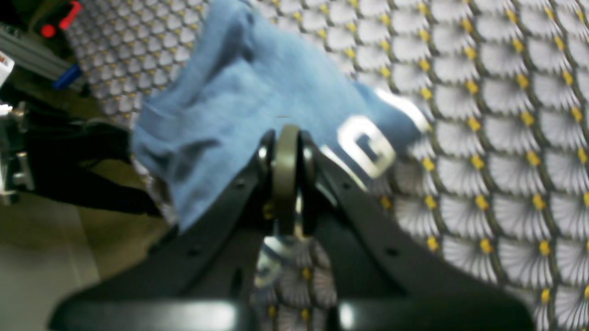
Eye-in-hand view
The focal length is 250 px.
Of pixel (325, 38) and the white letter at (365, 148), which one is farther from the camera?
(A) the white letter at (365, 148)
(B) pixel (325, 38)
B
In this image, is pixel (453, 198) over 40 cm away from the camera?
(A) Yes
(B) No
B
Which one's further back, pixel (513, 269) or pixel (23, 266)?
(A) pixel (23, 266)
(B) pixel (513, 269)
A
Tell me which of pixel (52, 230) and pixel (447, 169) sits nearer to the lens.
(A) pixel (447, 169)
(B) pixel (52, 230)
A
